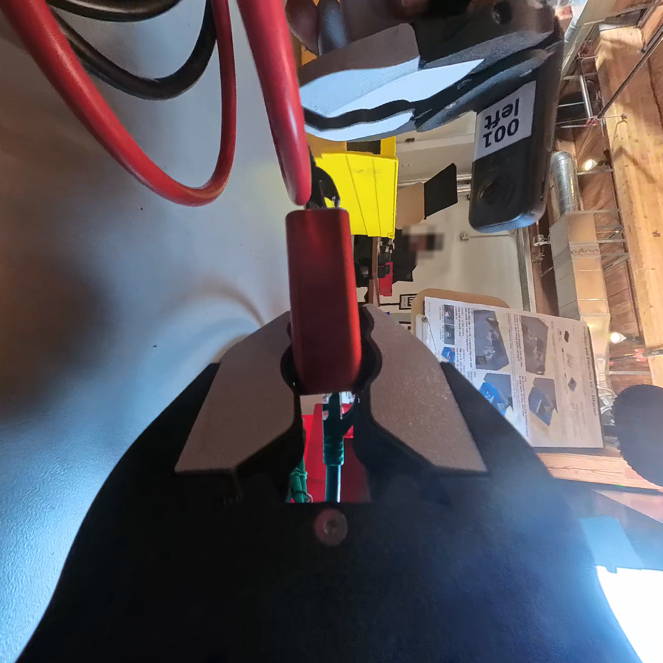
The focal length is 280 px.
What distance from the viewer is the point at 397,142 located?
4737 mm

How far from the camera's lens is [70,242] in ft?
0.28

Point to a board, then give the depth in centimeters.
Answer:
(520, 369), 58.0 centimeters

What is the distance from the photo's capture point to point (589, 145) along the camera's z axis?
3785 millimetres

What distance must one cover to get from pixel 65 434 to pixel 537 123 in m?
0.27

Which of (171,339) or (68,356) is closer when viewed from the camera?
(68,356)

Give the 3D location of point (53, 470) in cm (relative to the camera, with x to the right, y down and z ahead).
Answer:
(-8.1, 4.1, 8.1)

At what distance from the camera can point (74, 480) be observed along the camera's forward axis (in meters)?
0.09

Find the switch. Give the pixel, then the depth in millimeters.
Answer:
[323, 305], 93 millimeters

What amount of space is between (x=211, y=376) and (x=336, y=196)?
96 millimetres

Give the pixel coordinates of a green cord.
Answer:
(332, 448)

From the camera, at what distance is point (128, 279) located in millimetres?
104

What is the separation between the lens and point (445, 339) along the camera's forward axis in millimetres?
558

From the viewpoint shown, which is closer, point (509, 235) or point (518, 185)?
point (518, 185)

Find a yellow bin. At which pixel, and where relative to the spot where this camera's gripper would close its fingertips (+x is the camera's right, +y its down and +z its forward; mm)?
(362, 186), offset (38, -170, 197)

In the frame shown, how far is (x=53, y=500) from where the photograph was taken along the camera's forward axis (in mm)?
81

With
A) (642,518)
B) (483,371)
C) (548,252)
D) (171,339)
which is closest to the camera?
(171,339)

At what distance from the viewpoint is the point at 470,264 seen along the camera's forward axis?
15.573 feet

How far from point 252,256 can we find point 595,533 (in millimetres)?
665

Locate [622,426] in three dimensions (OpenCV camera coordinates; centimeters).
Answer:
(131.8, 43.3, 126.1)

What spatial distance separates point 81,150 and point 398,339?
12.1 centimetres
